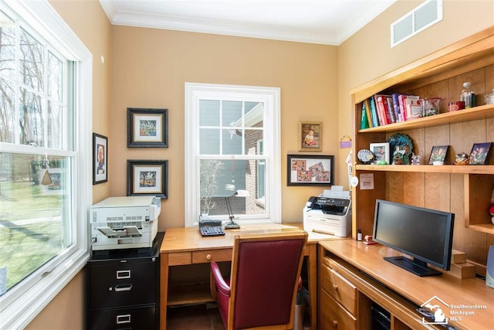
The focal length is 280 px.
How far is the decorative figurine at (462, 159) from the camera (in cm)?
165.4
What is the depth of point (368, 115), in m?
2.28
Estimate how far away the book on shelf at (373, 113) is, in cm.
223.2
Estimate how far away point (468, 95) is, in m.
1.65
